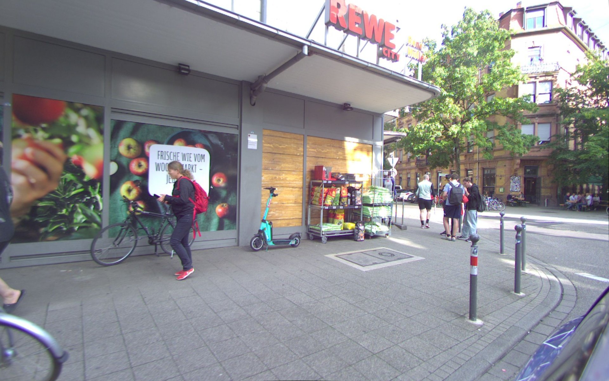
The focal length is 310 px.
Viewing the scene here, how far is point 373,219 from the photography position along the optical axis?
27.1 feet

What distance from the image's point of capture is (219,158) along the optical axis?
640cm

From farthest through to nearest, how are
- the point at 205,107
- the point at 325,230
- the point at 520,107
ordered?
the point at 520,107 > the point at 325,230 > the point at 205,107

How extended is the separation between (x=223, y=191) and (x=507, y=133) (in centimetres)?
2644

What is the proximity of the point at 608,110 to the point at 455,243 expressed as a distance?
74.2ft

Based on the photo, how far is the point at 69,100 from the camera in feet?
16.3

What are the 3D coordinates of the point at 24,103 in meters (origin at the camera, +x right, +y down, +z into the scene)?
(-4.11, -1.20, 4.69)

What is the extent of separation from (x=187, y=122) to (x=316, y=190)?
319cm

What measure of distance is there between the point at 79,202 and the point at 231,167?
264 cm

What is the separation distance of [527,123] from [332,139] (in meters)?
28.9

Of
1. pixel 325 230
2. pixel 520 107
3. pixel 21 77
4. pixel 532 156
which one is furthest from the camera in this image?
pixel 532 156

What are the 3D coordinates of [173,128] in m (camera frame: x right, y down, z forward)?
(-2.37, -1.05, 5.89)

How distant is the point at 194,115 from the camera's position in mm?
6100

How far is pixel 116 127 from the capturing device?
5.36 m

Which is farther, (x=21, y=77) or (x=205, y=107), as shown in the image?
(x=205, y=107)

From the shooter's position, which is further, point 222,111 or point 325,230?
point 325,230

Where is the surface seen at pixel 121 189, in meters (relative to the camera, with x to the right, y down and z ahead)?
(-3.10, 0.05, 5.44)

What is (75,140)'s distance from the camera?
501cm

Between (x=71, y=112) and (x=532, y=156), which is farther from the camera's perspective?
(x=532, y=156)

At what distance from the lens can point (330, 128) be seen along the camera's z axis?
26.5 ft

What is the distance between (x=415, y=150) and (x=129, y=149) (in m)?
31.7

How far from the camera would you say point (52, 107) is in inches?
192

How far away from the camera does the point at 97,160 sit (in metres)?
5.23
